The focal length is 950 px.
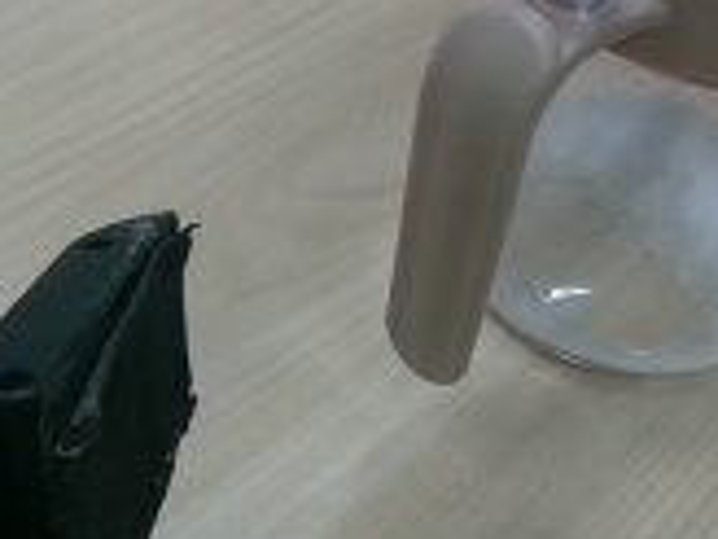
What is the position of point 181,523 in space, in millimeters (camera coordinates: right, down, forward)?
(-31, 44, 172)

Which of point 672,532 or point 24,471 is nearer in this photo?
point 24,471

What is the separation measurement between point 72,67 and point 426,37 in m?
0.098

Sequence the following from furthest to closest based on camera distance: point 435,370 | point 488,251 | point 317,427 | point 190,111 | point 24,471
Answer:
point 190,111
point 317,427
point 435,370
point 488,251
point 24,471

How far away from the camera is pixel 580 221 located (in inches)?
6.73

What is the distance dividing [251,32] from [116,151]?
5.9 centimetres

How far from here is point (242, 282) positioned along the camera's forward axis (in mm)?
208

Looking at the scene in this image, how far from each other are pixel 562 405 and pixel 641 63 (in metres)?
0.079

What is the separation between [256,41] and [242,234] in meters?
0.073

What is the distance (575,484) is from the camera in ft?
0.588

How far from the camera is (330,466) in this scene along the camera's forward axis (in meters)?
0.180

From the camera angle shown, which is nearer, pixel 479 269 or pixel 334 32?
pixel 479 269

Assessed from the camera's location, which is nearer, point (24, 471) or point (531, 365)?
point (24, 471)

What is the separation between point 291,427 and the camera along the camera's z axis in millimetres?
185

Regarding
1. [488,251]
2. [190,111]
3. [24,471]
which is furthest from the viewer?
[190,111]

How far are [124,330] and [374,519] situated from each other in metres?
0.102

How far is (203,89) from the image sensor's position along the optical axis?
0.250 meters

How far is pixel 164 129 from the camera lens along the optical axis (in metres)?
0.239

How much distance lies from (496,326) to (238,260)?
0.058m

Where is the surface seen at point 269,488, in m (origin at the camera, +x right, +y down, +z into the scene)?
(-0.016, 0.040, 0.177)

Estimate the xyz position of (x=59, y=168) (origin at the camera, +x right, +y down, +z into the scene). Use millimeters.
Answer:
(-71, -24, 228)

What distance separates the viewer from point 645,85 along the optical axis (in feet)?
0.463

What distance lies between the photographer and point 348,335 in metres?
0.200
